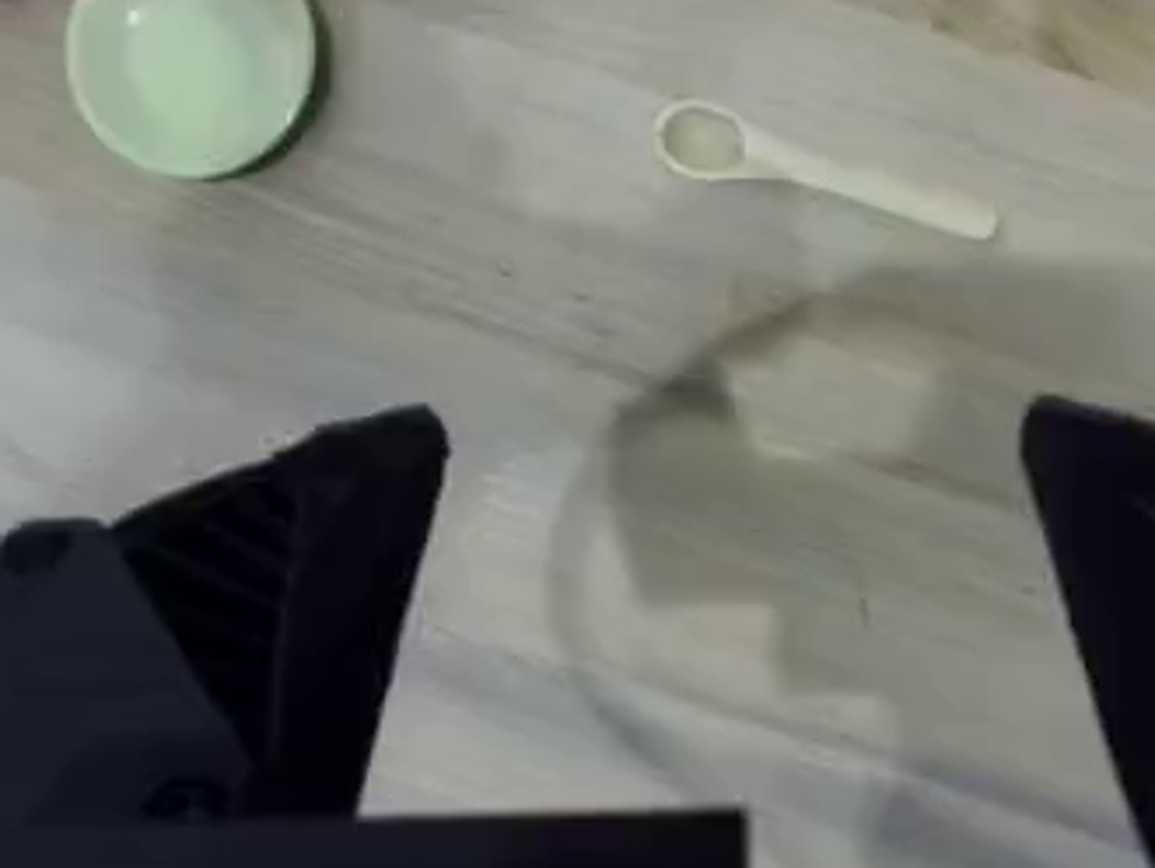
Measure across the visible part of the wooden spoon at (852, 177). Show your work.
True size ≈ 11.2 cm
Opposite edges: (652, 128), (998, 214)
Apparent size = √((998 - 652)² + (214 - 128)²) = 357 px
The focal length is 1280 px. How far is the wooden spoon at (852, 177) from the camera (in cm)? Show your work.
Depth = focal length × true size / apparent size = 1280 × 11.2 / 357 = 40.2 cm
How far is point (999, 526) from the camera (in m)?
0.404
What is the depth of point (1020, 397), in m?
0.403
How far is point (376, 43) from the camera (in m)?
0.410
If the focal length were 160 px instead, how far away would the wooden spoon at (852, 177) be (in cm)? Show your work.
Depth = focal length × true size / apparent size = 160 × 11.2 / 357 = 5.0 cm
